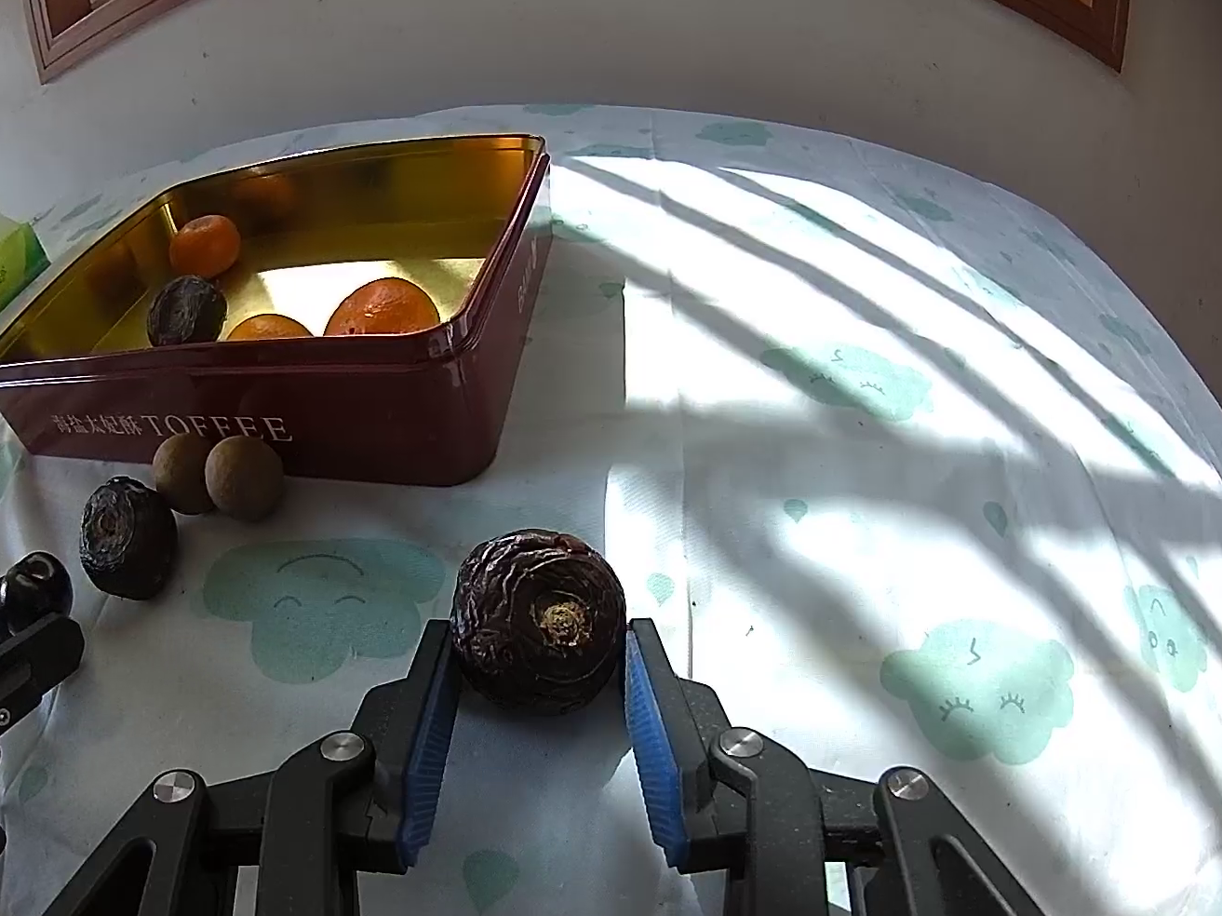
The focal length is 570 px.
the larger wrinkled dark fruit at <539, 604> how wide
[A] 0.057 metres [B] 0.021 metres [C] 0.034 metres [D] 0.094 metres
C
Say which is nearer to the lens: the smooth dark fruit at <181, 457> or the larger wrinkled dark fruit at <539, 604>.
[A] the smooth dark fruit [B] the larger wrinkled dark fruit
B
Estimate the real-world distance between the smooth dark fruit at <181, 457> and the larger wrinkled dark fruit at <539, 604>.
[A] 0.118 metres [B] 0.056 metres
A
